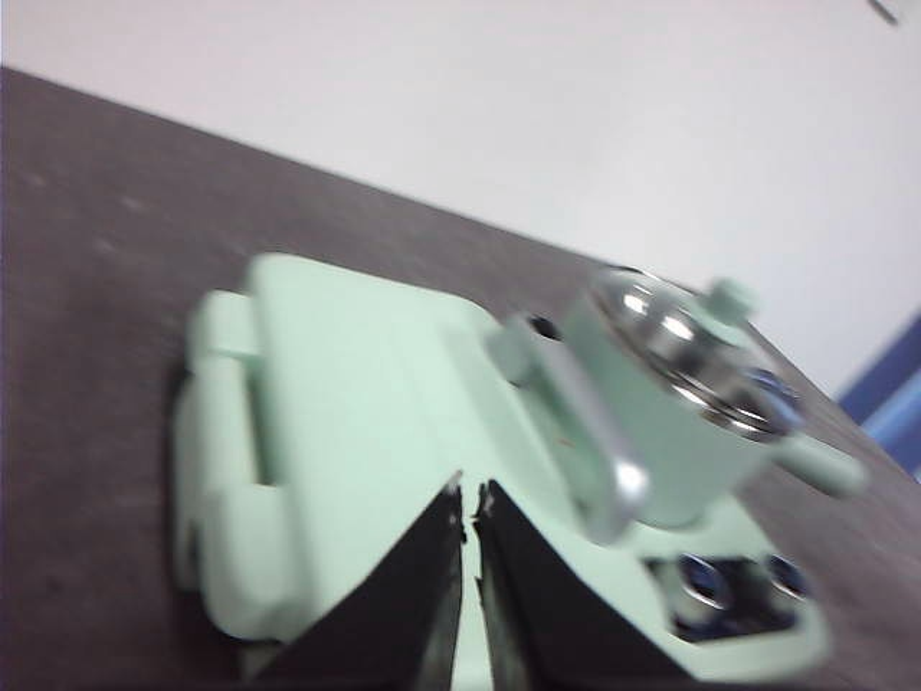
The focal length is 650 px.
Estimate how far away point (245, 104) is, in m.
0.661
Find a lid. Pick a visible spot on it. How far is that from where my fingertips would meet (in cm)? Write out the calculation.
Where the fingertips would meet: at (476, 503), depth ≈ 12.3 cm
Lid: at (688, 337), depth ≈ 39.0 cm
Ahead = object depth − fingertip depth = 39.0 − 12.3 = 26.7 cm
Right of the fingertips ≈ 12.8 cm
Down from the fingertips ≈ -3.5 cm
Distance = √(ahead² + right² + down²) = √(26.7² + 12.8² + (-3.5)²) = 29.8 cm
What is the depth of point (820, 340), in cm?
133.7
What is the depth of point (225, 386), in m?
0.286
